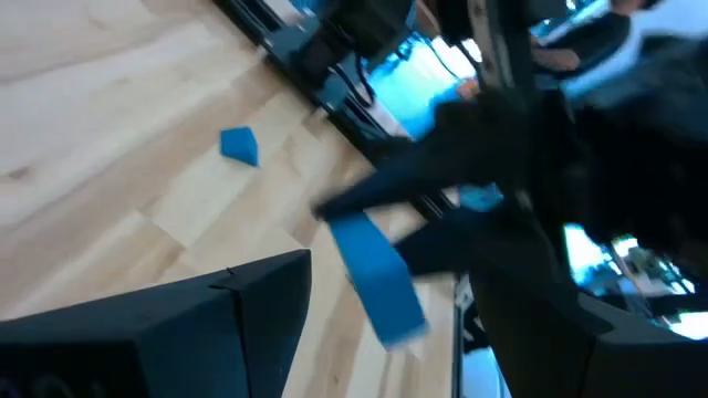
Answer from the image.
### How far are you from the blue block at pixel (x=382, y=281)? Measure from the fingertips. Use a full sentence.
The blue block at pixel (x=382, y=281) lies roughly 0.9 cm from the fingertips.

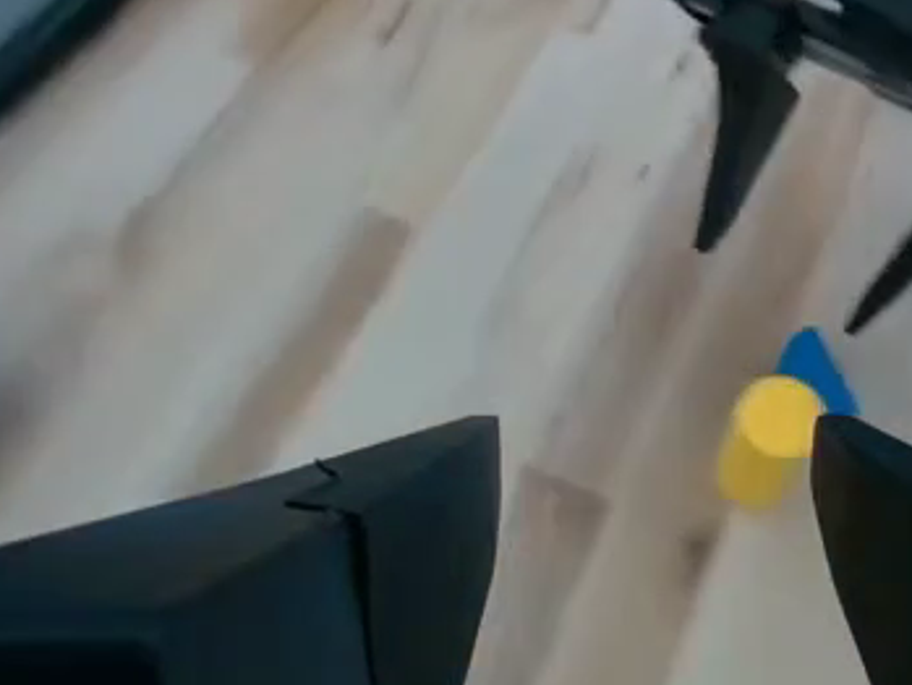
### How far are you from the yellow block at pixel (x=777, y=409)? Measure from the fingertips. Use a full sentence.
The yellow block at pixel (x=777, y=409) lies roughly 19.4 cm from the fingertips.

